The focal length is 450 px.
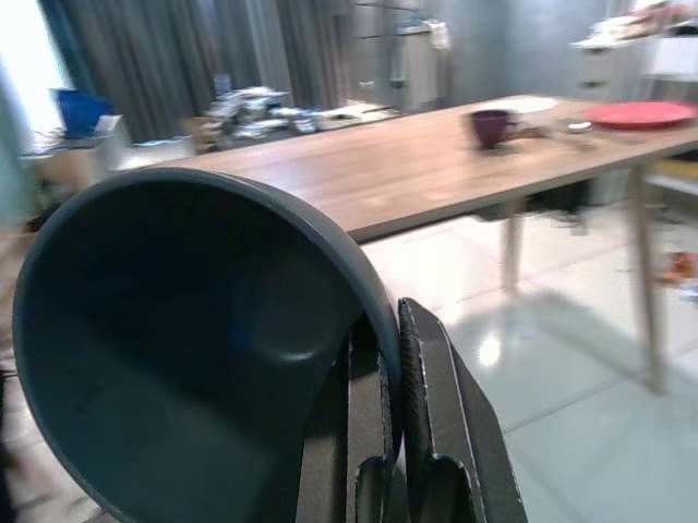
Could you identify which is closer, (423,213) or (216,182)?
(216,182)

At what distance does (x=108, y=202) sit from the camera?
9.6cm

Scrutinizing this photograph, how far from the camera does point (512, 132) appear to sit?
83.5cm

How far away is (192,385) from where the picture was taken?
0.476 feet

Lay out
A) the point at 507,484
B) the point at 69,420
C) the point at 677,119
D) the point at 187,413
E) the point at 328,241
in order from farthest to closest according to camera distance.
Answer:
the point at 677,119 > the point at 187,413 > the point at 69,420 > the point at 328,241 > the point at 507,484

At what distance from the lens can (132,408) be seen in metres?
0.129

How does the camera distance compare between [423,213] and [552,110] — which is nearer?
[423,213]

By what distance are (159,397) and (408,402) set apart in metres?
0.095

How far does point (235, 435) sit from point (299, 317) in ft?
0.139

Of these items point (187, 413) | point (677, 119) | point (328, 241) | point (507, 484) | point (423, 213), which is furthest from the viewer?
point (677, 119)

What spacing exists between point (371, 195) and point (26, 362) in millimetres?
633

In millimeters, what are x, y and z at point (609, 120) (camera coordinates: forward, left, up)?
(907, -535, 294)

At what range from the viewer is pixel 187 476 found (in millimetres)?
127

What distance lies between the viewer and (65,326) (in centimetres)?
11.5

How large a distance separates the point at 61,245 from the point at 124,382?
51mm

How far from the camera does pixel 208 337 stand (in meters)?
0.150

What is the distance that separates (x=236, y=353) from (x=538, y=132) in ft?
3.027

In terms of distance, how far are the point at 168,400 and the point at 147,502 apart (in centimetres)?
3.0

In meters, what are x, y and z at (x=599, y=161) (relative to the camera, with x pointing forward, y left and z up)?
(0.748, -0.424, 0.171)

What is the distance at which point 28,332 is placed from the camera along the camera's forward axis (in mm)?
106

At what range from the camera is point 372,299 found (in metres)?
0.084

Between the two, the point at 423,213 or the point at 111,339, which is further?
the point at 423,213

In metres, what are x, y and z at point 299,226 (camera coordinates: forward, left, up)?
(0.086, 0.010, 0.007)
